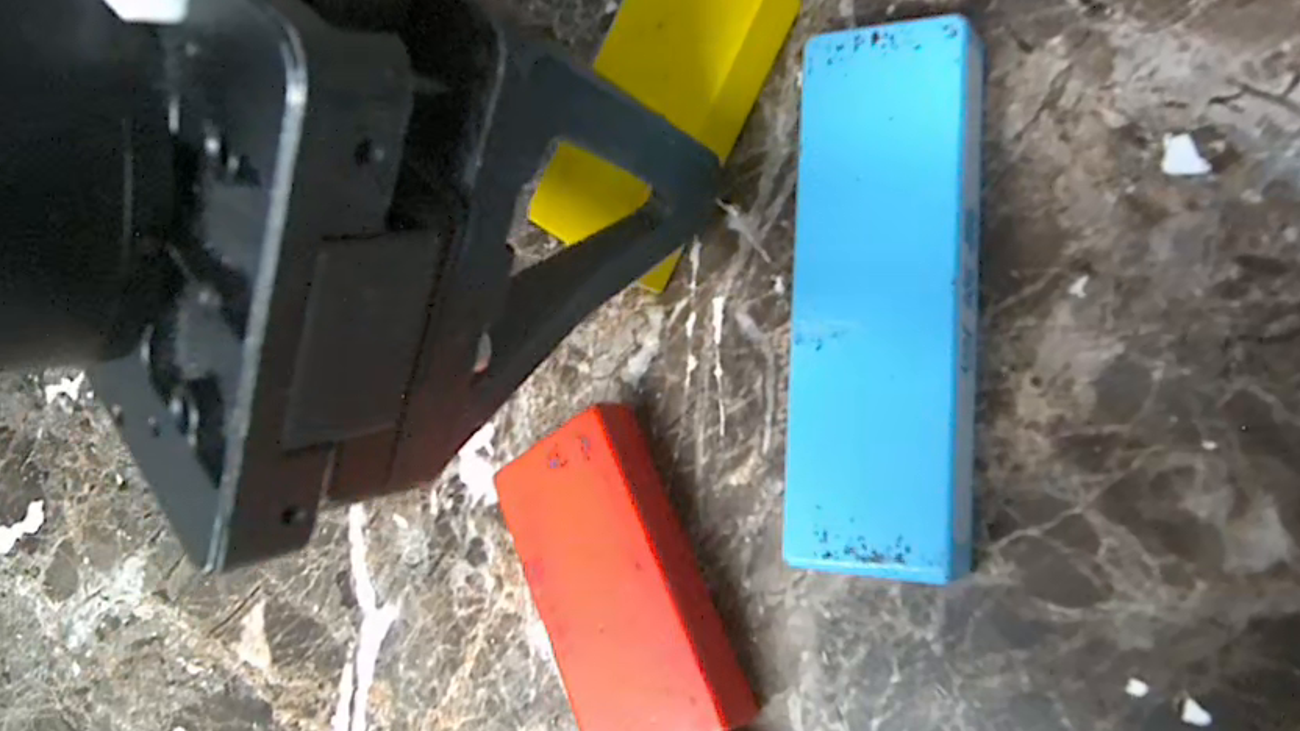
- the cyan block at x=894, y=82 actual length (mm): 86
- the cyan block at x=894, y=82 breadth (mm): 30
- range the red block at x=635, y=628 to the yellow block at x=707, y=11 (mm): 107
